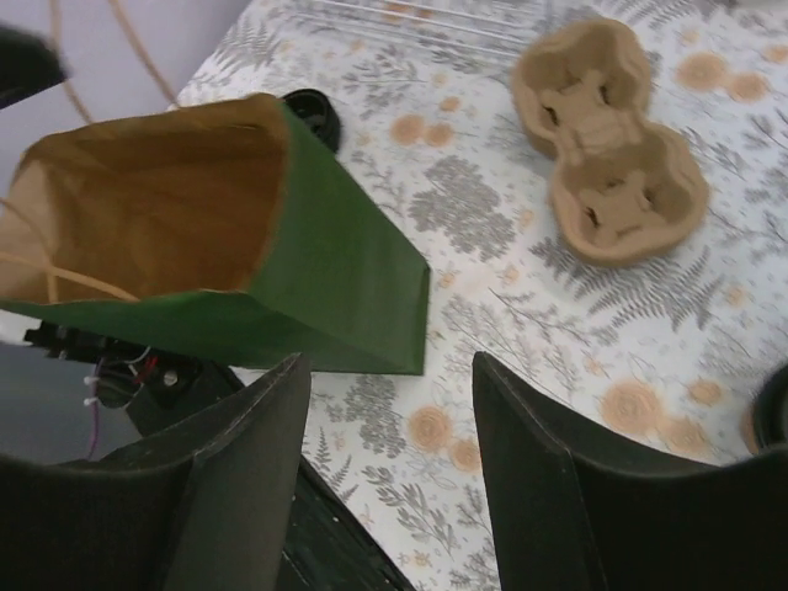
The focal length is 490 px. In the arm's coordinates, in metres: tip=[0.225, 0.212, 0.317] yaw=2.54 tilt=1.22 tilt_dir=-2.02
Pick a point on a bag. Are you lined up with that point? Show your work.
Bag: pixel (203, 230)
Where the gripper would land, going straight down: (524, 425)
Error right in the image ≈ -0.230 m
Error up in the image ≈ 0.154 m
Image right, in the arm's axes = (cos(yaw), sin(yaw)) = (cos(2.54), sin(2.54)) = (-0.824, 0.566)
Image up, in the arm's axes = (-sin(yaw), cos(yaw)) = (-0.566, -0.824)
Move = error right * image right + error up * image up = -0.230 * (-0.824, 0.566) + 0.154 * (-0.566, -0.824) = (0.102, -0.257) m
Goal = tip + move = (0.225, 0.212) + (0.102, -0.257) = (0.327, -0.045) m
Length of the move = sqrt(0.102^2 + (-0.257)^2) = 0.277 m
Lined up (within 0.02 m)? 0.277 >= 0.02, so no
